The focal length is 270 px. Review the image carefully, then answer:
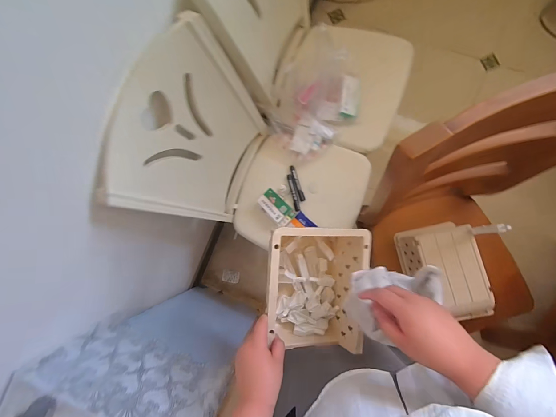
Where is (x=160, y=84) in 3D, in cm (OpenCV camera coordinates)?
(-23.7, -25.1, 55.2)

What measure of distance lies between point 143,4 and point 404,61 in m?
0.82

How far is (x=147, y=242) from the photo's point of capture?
800 millimetres

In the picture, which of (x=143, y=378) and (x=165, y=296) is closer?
(x=143, y=378)

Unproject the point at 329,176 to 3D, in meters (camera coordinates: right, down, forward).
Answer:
(0.182, -0.114, 0.961)

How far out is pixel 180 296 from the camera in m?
1.21

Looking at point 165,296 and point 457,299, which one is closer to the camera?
point 457,299

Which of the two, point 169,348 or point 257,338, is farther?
point 169,348

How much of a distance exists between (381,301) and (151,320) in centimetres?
81.3

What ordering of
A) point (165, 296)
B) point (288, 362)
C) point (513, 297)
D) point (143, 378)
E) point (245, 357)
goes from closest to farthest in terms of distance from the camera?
point (245, 357), point (143, 378), point (288, 362), point (513, 297), point (165, 296)

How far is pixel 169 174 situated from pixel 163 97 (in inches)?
7.01

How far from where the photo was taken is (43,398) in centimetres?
47.6

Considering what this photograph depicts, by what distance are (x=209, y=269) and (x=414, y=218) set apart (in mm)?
967

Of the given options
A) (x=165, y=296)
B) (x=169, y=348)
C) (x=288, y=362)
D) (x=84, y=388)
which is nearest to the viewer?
(x=84, y=388)

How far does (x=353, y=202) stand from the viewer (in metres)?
0.98

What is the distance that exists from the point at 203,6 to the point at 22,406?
2.668 feet

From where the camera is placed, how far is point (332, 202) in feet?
3.20

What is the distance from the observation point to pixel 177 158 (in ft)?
2.21

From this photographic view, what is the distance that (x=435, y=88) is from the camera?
1471 mm

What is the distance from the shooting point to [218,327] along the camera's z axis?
1034mm

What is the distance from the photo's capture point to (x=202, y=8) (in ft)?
1.79

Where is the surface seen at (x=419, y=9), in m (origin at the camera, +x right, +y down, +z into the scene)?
(0.712, -1.002, 1.371)

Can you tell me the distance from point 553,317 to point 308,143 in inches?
47.16
